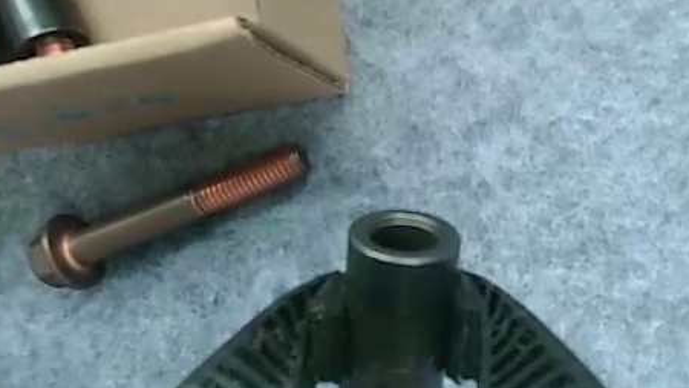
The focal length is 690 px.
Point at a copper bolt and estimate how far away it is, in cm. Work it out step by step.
Location: (68, 252)
Edges: (31, 264), (285, 186)
Span in pixels = sqrt((285 - 31)^2 + (264 - 186)^2) = 266 px
Physical span ≈ 6.7 cm
Depth = focal length * physical span / span in pixels = 690 * 6.7 / 266 = 17.4 cm
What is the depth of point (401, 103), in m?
0.173
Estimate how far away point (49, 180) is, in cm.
19.6
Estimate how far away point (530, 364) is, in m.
0.100
